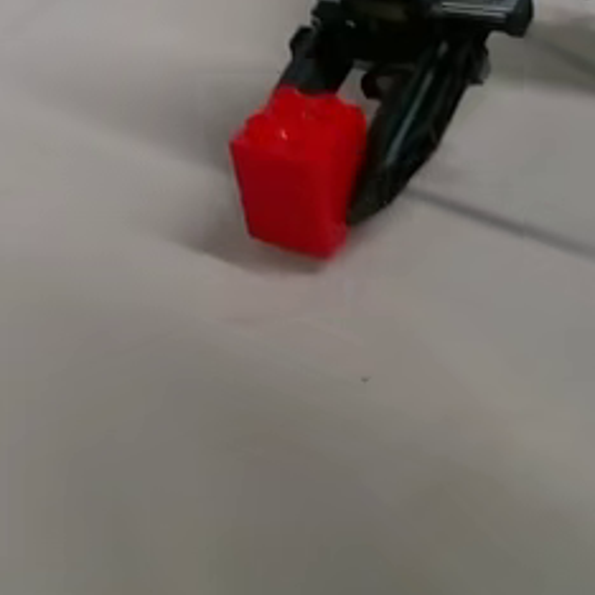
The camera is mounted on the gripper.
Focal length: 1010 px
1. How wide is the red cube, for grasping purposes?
1.5 inches
